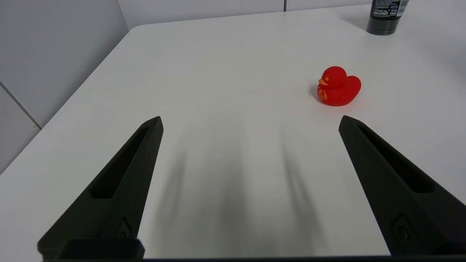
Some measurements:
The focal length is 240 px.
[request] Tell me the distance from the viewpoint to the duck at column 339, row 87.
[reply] Estimated at 26.9 centimetres.
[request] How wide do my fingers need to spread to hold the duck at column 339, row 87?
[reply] 4.5 centimetres, roughly.
